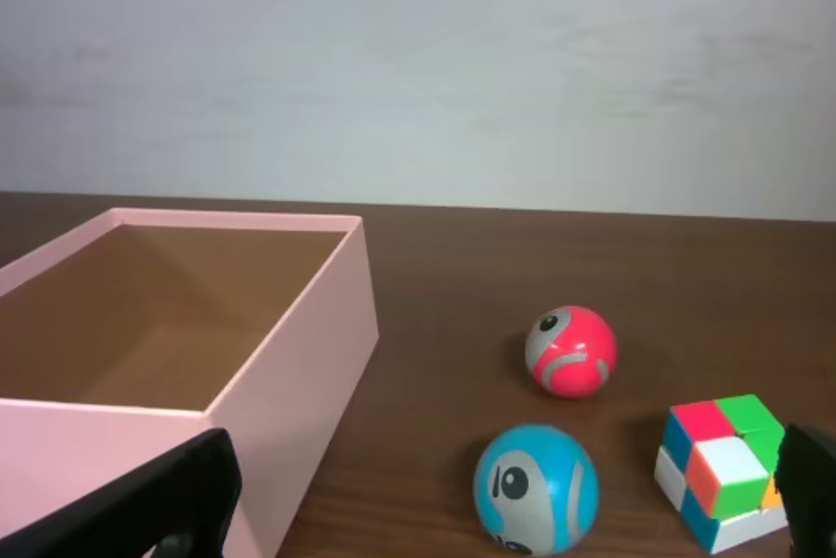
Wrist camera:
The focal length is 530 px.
Q1. Give me the range from the camera to the blue ball at pixel x=534, y=486. Roughly is fine.
A1. 23 cm

Q2. need width of the red ball at pixel x=571, y=351
Roughly is fine.
A2. 6 cm

Q3. Out of the coloured cube and the red ball at pixel x=571, y=351, which is closer in?
A3. the coloured cube

Q4. how far between the blue ball at pixel x=534, y=486 and the coloured cube at pixel x=723, y=465
Roughly is fine.
A4. 9 cm

